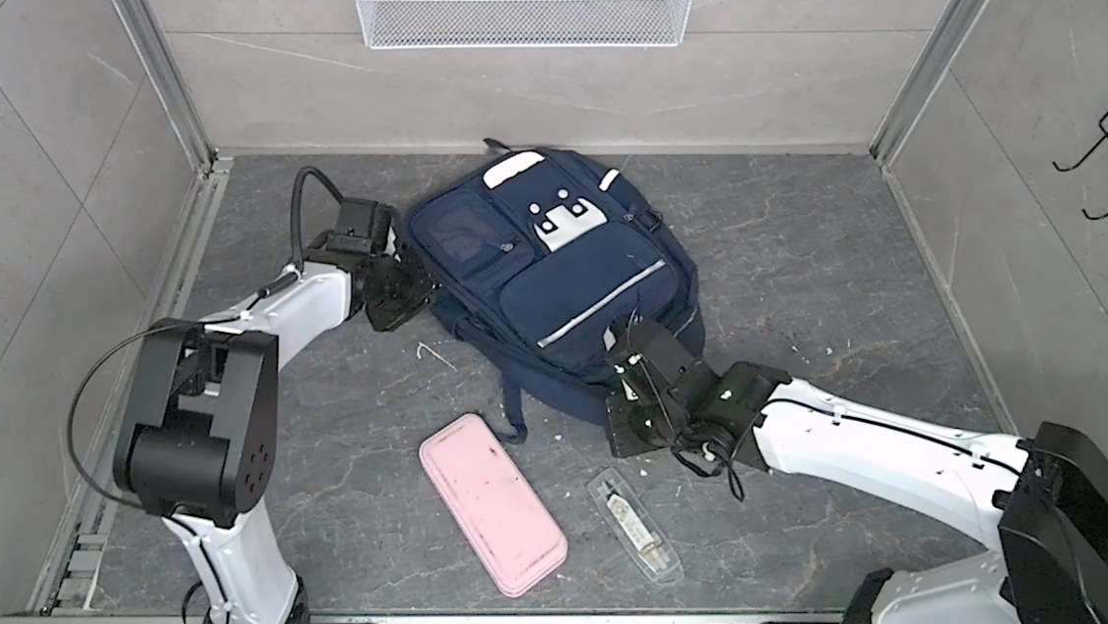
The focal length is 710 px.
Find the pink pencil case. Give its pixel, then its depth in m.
(515, 535), 0.810 m
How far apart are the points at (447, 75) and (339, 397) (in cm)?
52.8
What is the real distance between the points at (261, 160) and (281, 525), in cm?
62.0
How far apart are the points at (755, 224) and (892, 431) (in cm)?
64.8
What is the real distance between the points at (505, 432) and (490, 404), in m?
0.046
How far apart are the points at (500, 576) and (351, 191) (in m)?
0.640
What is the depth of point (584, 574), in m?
0.808
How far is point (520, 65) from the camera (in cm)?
113.7
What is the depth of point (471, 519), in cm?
81.8
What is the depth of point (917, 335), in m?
1.014
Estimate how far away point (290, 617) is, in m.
0.656
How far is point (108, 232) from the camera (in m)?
0.981
